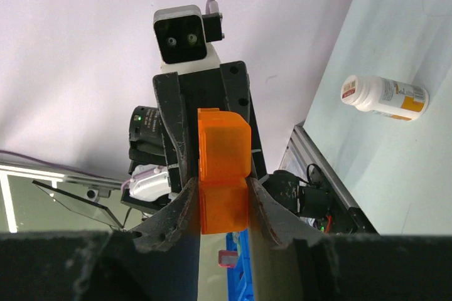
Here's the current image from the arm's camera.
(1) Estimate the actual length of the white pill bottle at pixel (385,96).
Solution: 11.6 cm
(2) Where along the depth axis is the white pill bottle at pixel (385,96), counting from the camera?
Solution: 35.3 cm
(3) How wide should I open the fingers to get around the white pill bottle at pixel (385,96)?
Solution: 4.6 cm
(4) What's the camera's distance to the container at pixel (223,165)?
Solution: 11.8 cm
